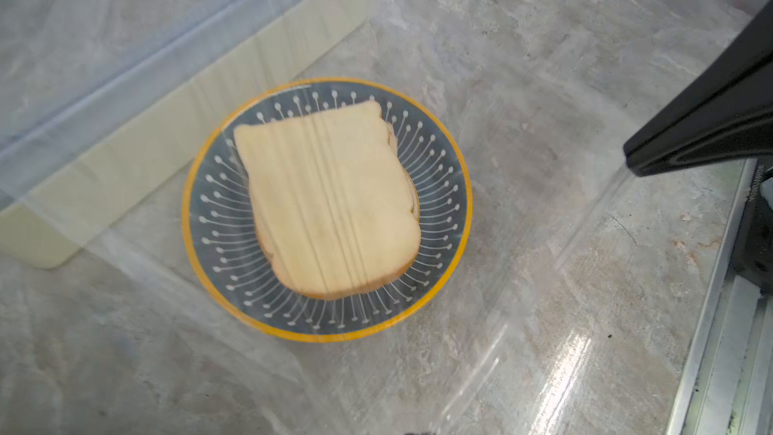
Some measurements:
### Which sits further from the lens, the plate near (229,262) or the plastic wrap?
The plastic wrap

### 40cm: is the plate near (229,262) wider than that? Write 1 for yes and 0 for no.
0

